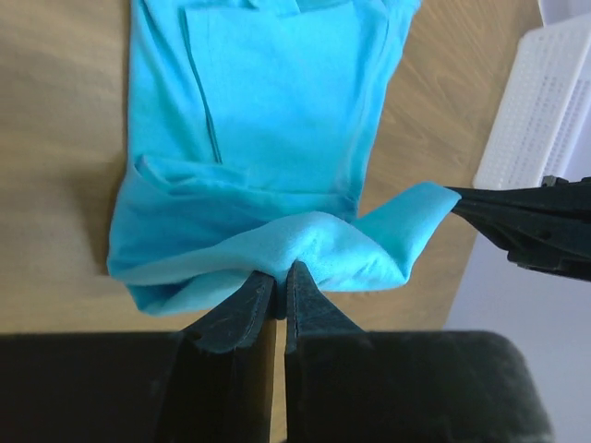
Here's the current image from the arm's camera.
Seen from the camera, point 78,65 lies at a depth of 6.6 in.
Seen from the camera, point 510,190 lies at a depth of 10.2 in.
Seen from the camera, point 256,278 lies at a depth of 4.7 in.
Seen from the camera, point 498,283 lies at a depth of 31.8 in.
